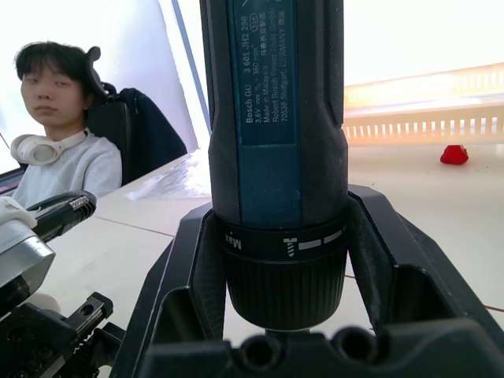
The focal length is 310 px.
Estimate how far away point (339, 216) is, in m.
0.079
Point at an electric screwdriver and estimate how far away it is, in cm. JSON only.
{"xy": [279, 150], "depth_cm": 7.0}
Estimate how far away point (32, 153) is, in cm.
88.7
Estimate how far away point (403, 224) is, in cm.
6.9
